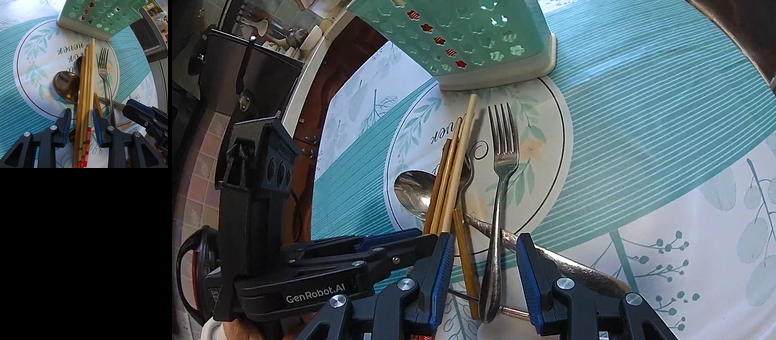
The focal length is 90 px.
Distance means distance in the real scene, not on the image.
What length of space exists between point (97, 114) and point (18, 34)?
0.172m

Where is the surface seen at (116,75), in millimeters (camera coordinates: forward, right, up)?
(175, 67, 18)

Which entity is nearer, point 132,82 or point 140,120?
point 140,120

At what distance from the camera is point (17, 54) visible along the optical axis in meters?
0.097

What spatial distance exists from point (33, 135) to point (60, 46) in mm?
128

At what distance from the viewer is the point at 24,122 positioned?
8.9 cm

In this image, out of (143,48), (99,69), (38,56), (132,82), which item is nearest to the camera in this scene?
(38,56)

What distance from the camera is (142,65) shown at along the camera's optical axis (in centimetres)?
24.9

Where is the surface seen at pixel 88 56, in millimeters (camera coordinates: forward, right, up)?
(138, 7, 44)

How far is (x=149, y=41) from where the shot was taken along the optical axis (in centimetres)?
48.8

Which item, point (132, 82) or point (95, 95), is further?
point (132, 82)

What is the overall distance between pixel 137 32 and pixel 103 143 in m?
0.812

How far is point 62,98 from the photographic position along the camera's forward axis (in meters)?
0.118

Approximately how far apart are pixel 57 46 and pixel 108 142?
5.55 inches

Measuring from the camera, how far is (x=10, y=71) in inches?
3.56

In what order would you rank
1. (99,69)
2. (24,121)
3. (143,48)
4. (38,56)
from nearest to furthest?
(24,121), (38,56), (99,69), (143,48)

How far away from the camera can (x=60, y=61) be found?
0.414ft

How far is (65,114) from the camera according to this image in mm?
99

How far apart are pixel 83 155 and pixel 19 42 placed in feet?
0.641

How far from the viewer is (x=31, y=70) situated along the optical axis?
105mm

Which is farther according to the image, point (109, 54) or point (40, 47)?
point (109, 54)

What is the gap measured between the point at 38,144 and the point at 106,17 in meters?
0.192

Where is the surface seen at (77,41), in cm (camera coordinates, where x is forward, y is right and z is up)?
(14.6, -1.0, 7.6)
